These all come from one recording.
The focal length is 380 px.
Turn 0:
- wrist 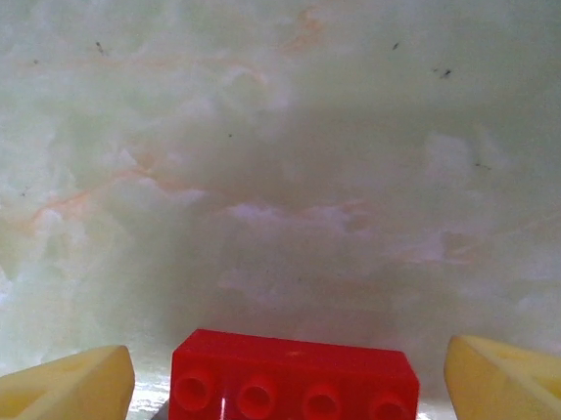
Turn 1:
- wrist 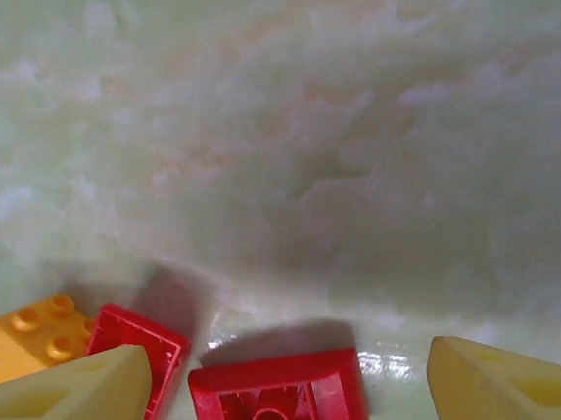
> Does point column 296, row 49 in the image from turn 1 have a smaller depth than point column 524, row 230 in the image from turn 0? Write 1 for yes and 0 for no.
0
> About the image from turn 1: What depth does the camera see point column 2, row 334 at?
5.1in
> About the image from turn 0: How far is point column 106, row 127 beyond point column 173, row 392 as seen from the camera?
0.9in
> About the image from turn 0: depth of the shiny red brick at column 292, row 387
3.8in
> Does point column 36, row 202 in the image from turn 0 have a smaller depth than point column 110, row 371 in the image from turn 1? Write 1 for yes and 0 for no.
0
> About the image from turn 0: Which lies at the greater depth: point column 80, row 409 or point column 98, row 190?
point column 98, row 190
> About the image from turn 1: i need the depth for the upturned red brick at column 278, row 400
5.2in
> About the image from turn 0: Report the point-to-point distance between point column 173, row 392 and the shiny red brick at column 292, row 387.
1.2in
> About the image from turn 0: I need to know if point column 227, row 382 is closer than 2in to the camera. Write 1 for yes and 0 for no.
0
